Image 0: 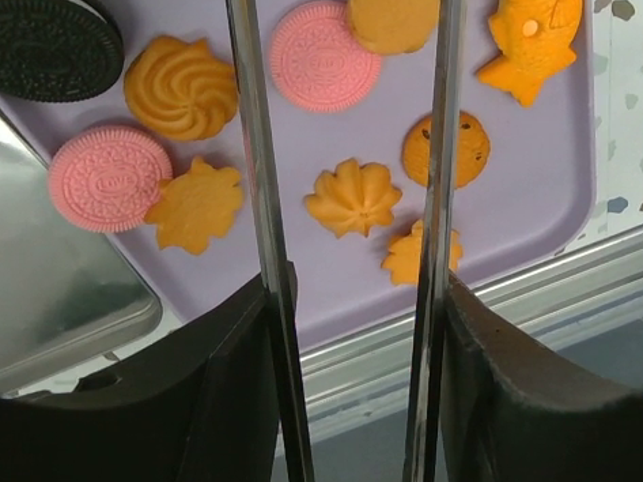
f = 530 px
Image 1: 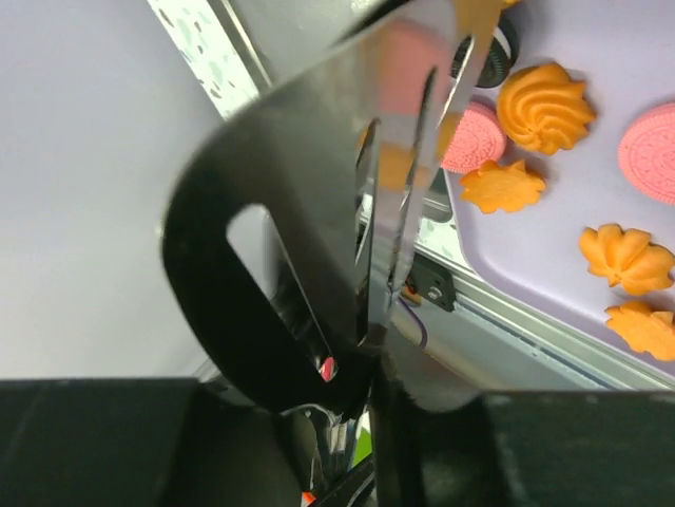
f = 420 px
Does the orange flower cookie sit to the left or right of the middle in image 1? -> right
